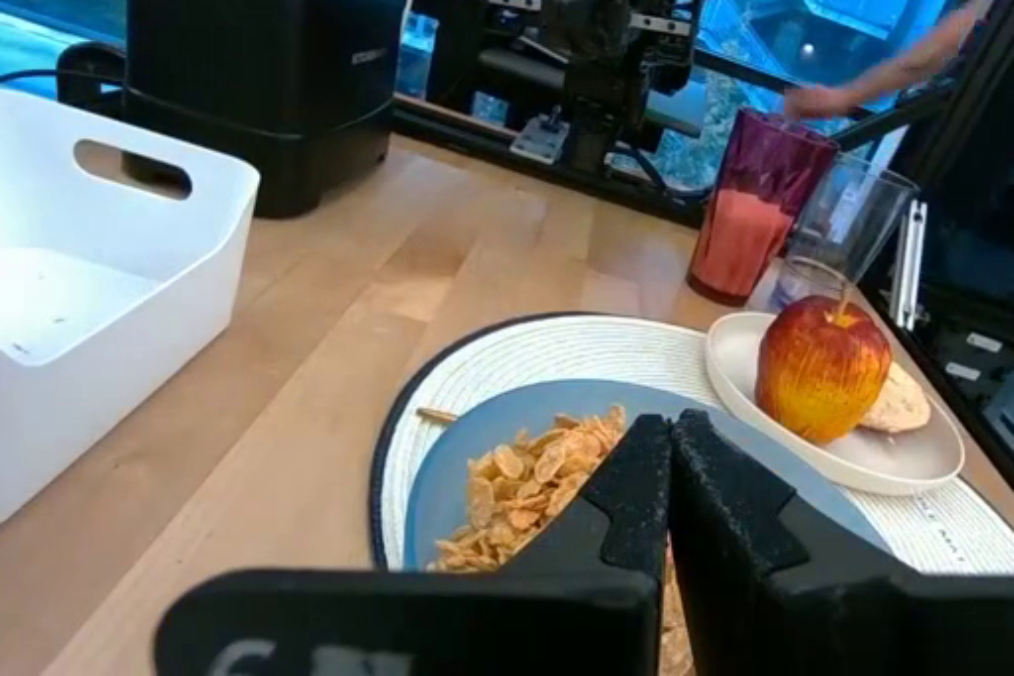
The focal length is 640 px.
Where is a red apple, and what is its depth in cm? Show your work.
Location: (824, 357)
Endpoints: (780, 420), (863, 309)
Size in pixels = sqrt((863 - 780)^2 + (420 - 309)^2) = 139 px
Physical size: about 8.6 cm
Distance = focal length * physical size / size in pixels = 640 * 8.6 / 139 = 39.6 cm
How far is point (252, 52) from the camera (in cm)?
41.7
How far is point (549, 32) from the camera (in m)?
0.532
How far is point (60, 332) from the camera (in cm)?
30.3
